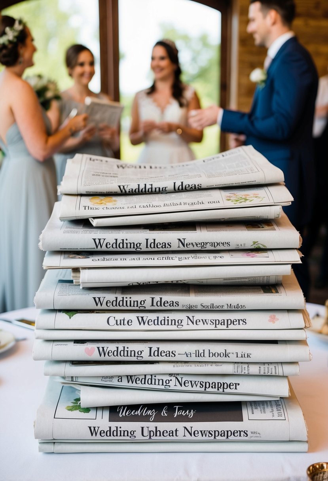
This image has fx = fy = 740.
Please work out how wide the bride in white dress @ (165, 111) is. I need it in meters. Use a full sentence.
The width of the bride in white dress @ (165, 111) is 0.38 metres.
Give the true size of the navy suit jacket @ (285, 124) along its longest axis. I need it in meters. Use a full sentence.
The estimated length of the navy suit jacket @ (285, 124) is 0.78 metres.
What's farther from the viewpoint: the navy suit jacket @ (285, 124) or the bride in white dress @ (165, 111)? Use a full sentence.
Between the navy suit jacket @ (285, 124) and the bride in white dress @ (165, 111), the one lying at greater depth is the bride in white dress.
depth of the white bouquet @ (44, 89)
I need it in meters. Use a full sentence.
The white bouquet @ (44, 89) has a depth from the camera of 3.82 metres.
